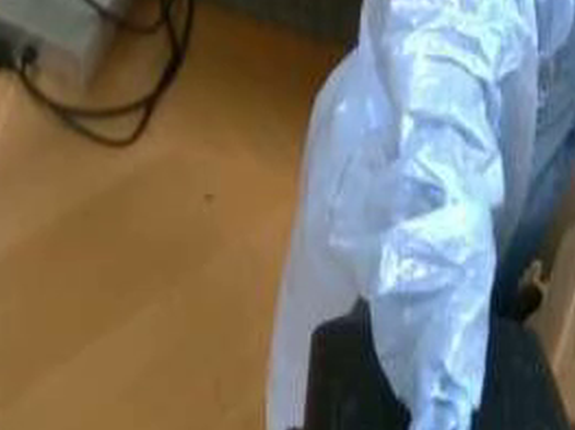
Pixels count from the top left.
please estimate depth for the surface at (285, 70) Approximately 1.009 metres.
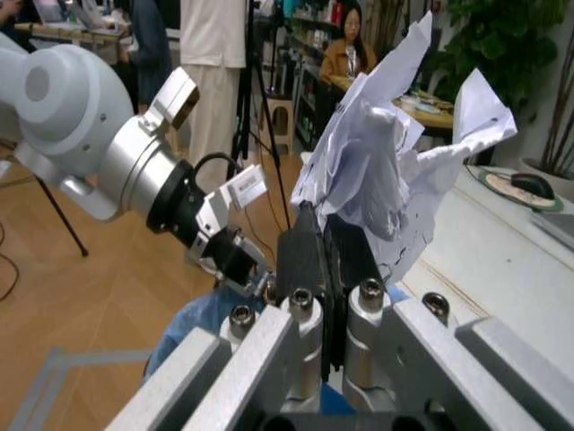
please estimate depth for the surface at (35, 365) Approximately 1.043 metres.
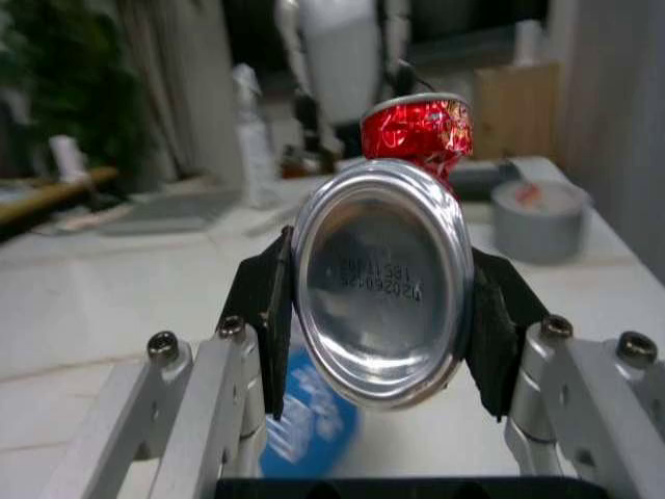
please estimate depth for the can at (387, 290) Approximately 0.116 metres.
